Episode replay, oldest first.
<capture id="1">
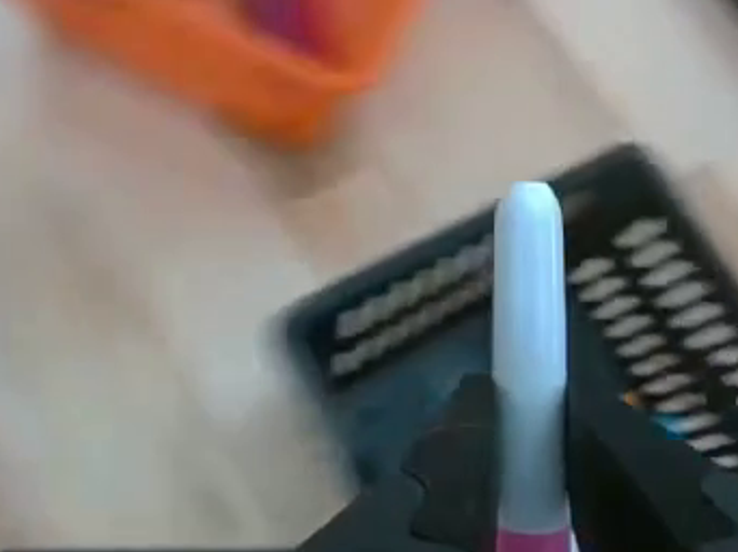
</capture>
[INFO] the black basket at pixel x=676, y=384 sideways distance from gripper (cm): right: 5.1
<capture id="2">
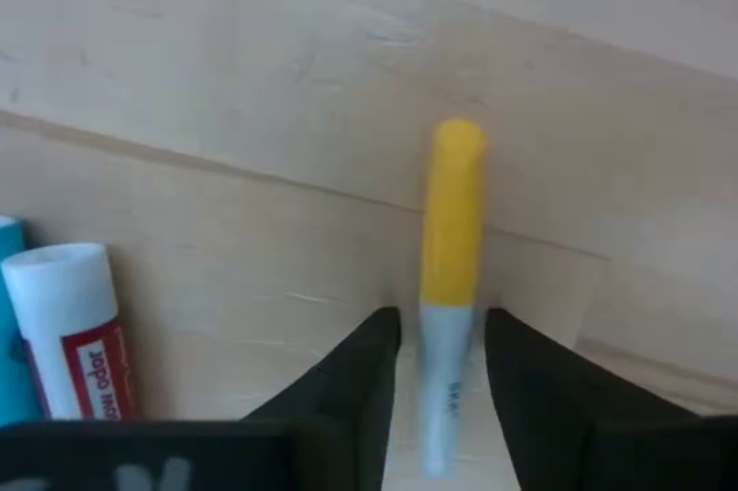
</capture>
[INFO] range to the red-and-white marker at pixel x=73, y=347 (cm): 8.7
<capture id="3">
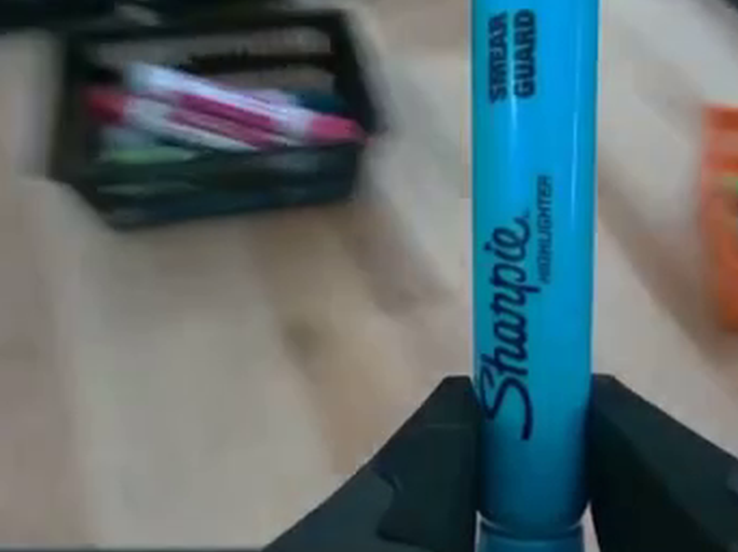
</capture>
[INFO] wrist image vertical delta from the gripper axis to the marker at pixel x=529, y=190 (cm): up: 3.5
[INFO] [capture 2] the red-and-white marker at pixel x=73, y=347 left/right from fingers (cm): left: 7.4
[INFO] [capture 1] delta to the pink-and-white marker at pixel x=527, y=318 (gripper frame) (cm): left: 0.1; up: 1.5; back: 0.1
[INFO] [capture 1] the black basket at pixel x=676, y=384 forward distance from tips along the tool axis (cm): 8.6
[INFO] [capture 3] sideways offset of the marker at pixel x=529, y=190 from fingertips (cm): left: 0.2
